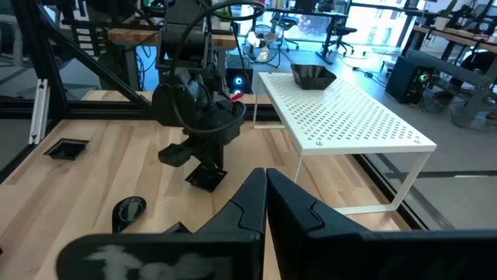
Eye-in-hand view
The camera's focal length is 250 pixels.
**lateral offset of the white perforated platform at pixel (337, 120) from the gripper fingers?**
0.15 metres right, more or less.

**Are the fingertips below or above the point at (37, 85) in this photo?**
The fingertips appear below the point at (37, 85) in the photo.

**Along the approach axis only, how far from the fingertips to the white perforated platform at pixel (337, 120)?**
The white perforated platform at pixel (337, 120) is 0.33 metres ahead.

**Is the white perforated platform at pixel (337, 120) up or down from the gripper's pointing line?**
In the gripper's own frame, pointing straight at the white perforated platform at pixel (337, 120) requires the gripper to move down.

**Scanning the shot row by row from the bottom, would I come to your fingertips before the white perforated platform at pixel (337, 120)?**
Yes.

